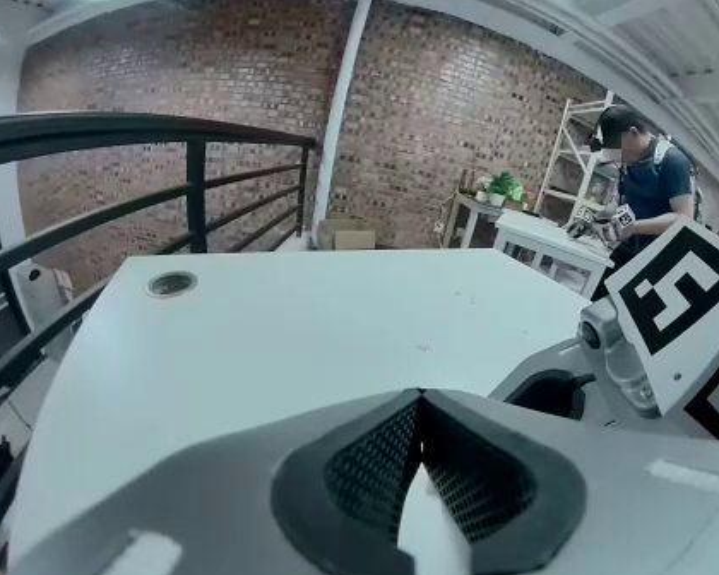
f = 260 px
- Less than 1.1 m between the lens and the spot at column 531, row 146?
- No.
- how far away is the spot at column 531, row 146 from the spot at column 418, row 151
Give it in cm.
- Roughly 114.9 cm.
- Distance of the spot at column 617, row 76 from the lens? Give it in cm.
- Roughly 132.6 cm.
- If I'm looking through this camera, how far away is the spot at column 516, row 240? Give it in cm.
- Roughly 103.0 cm.
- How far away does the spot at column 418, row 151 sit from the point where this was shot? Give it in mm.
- Roughly 2099 mm.
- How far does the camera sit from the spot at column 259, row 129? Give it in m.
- Roughly 1.132 m.
